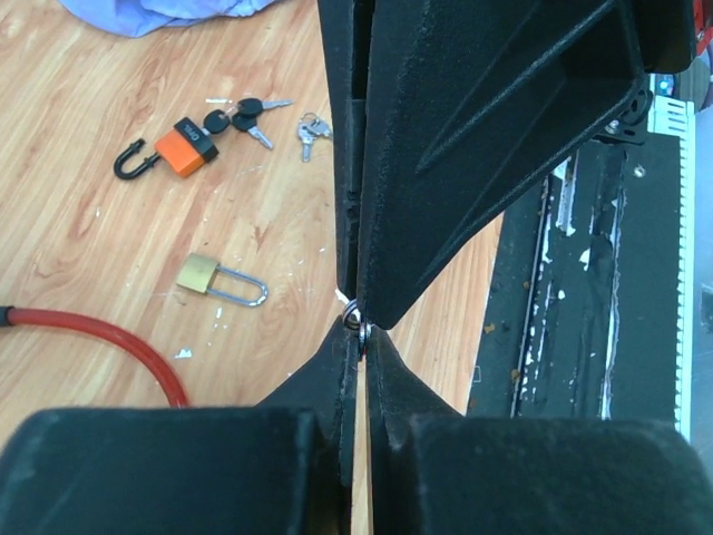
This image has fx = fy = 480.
Ranking the spot at [120, 243] and the spot at [494, 155] by distance from the camera, which comes out farther?
the spot at [120, 243]
Does the spot at [474, 35] appear closer to the camera than the spot at [675, 217] in this picture?
yes
the spot at [491, 37] further from lens than the spot at [554, 351]
no
